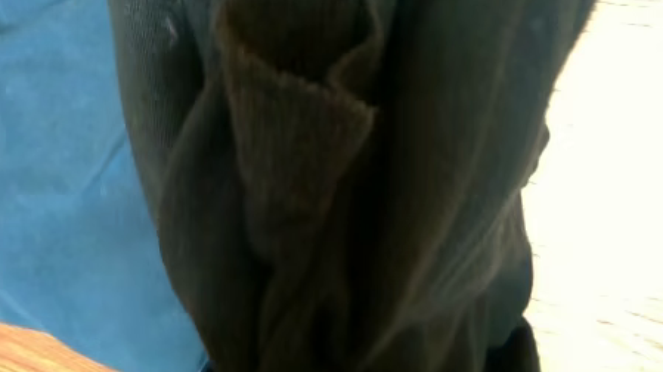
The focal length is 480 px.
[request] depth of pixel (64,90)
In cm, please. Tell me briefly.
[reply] The distance from the camera to pixel (64,90) is 22.5cm.
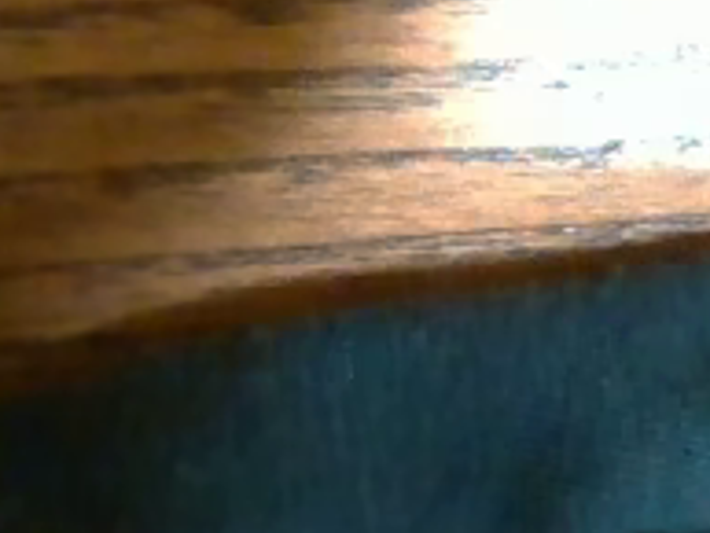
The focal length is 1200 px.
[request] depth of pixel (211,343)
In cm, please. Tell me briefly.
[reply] The distance from the camera to pixel (211,343) is 7.8cm.
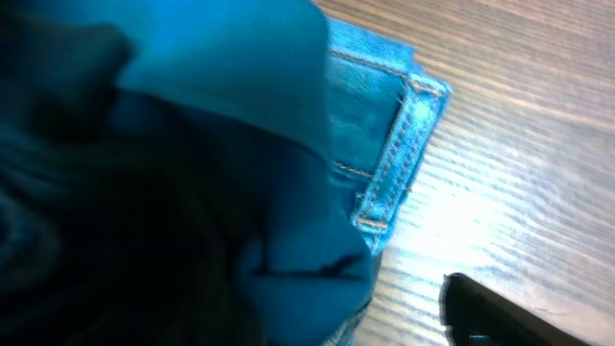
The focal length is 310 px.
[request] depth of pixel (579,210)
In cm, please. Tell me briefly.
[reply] The distance from the camera to pixel (579,210) is 15.5cm.
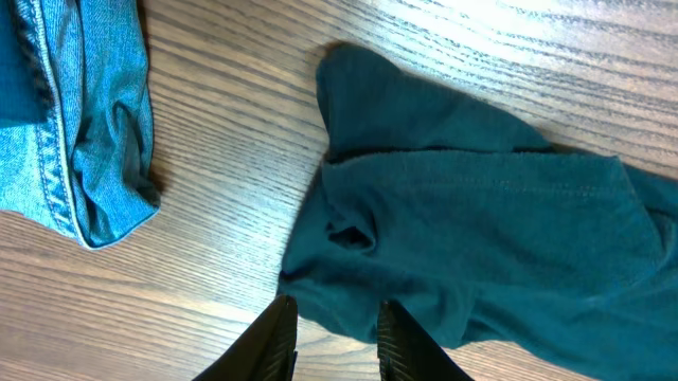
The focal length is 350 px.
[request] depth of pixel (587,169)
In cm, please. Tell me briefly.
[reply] The distance from the camera to pixel (587,169) is 17.7cm.
